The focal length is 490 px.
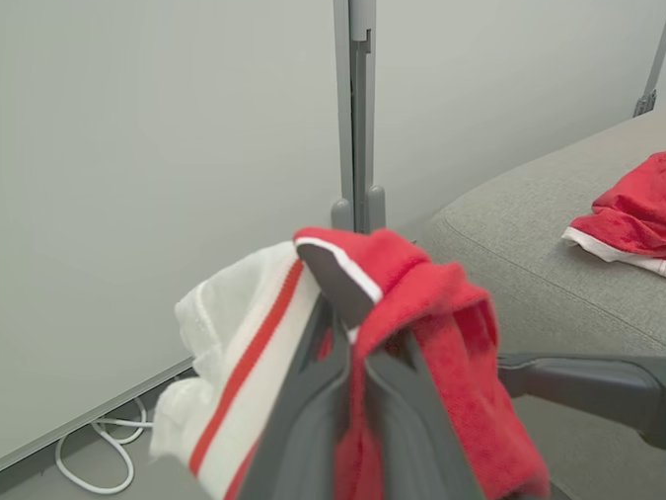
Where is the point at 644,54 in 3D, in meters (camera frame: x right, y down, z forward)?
(0.860, -0.540, 1.258)

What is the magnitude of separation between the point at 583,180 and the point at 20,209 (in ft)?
2.138

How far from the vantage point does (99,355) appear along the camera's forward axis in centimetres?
66.3

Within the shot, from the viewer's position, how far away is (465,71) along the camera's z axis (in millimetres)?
871

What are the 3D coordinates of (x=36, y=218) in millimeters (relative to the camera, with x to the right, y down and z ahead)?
(-328, -34, 548)

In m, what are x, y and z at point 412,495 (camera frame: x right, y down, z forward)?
(0.010, 0.031, 0.059)

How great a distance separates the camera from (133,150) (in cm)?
58.3

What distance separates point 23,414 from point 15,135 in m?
0.362

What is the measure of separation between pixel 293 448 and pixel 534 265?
46.7 cm

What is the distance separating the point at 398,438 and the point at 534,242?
47.9cm

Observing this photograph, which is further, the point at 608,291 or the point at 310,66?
the point at 310,66

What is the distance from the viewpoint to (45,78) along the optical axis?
0.500m

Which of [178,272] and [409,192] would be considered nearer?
[178,272]

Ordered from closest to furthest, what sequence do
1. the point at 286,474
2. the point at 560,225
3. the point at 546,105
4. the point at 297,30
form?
the point at 286,474 → the point at 560,225 → the point at 297,30 → the point at 546,105

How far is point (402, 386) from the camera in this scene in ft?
0.245

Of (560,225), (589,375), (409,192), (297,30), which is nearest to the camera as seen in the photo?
(589,375)

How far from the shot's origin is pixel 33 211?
0.543 meters

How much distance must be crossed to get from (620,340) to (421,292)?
0.402 metres

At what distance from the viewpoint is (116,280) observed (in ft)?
2.090

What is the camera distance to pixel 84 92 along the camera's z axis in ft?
1.728

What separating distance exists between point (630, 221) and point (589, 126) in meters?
0.978

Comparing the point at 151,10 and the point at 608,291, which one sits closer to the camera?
the point at 608,291

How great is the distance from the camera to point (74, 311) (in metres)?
0.619
